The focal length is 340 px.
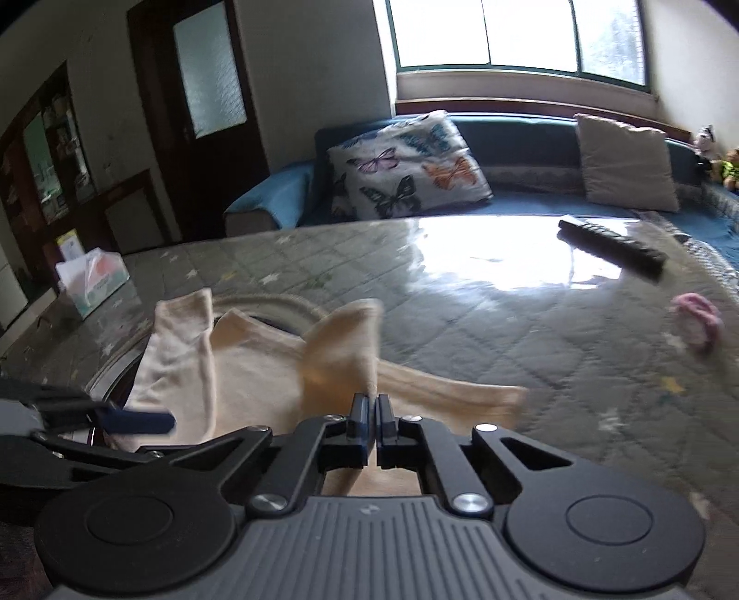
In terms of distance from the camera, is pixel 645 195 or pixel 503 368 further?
pixel 645 195

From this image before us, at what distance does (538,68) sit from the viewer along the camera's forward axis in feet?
5.670

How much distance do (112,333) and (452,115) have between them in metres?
1.748

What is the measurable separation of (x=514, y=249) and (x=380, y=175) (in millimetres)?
1080

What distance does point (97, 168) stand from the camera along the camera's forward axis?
5.973 feet

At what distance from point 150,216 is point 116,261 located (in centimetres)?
201.0

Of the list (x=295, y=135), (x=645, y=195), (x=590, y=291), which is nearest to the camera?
(x=590, y=291)

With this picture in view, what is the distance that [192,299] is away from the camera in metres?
0.388

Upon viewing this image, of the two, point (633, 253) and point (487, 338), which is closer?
point (487, 338)

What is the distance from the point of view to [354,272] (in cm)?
38.3

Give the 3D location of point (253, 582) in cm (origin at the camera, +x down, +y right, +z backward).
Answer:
(3.9, -1.7, -3.8)

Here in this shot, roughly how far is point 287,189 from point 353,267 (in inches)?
42.76

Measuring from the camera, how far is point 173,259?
1.714 feet

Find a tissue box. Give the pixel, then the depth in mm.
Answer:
(97, 282), 430 mm

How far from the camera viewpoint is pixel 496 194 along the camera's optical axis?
1.440 meters

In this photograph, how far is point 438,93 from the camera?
6.236 feet

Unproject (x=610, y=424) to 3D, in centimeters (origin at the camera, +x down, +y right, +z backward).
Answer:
(7.0, 16.1, -18.1)

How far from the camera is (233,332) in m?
0.316
